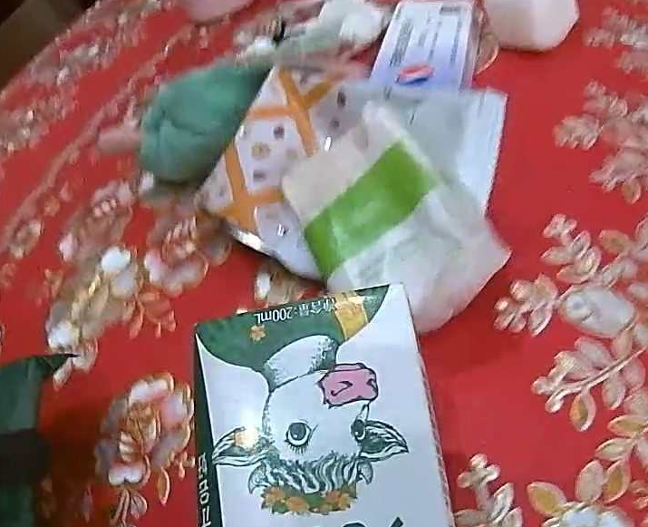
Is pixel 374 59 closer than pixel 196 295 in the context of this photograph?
No

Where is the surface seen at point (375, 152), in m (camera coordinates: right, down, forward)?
(0.017, -0.039, 0.190)

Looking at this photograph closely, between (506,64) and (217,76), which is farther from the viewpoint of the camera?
(506,64)

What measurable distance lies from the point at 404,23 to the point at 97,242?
20.6cm

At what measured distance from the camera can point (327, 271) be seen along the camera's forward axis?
0.188m

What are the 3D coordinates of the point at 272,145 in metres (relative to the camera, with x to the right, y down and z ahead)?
(-0.021, -0.049, 0.227)

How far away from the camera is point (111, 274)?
265mm

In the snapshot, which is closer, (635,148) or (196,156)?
(635,148)

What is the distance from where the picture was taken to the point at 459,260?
16.6 centimetres

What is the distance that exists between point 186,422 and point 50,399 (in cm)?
8.0

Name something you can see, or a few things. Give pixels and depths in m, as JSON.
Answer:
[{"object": "orange-patterned wrapper", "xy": [274, 150], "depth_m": 0.226}]

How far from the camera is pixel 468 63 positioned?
262 millimetres

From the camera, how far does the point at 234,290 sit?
22.9 centimetres

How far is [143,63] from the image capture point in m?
0.432

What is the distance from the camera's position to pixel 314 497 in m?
0.088

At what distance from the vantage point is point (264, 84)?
25.6 centimetres

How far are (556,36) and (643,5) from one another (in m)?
0.102

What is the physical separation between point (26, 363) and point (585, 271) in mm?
200
